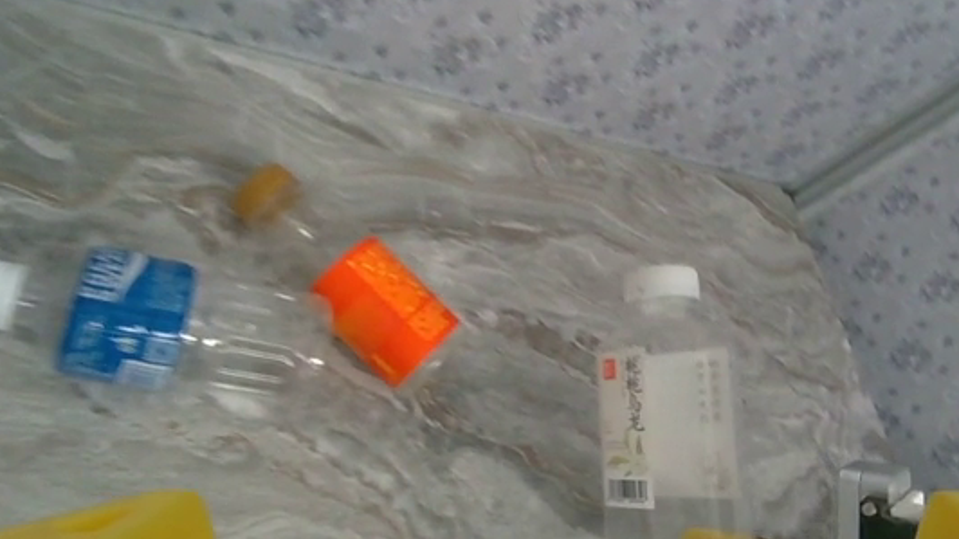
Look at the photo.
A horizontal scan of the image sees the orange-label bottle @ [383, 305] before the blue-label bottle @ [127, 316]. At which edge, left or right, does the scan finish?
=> Left
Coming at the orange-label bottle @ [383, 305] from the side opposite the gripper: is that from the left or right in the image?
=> Left
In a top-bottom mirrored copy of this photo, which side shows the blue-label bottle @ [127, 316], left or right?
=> Left
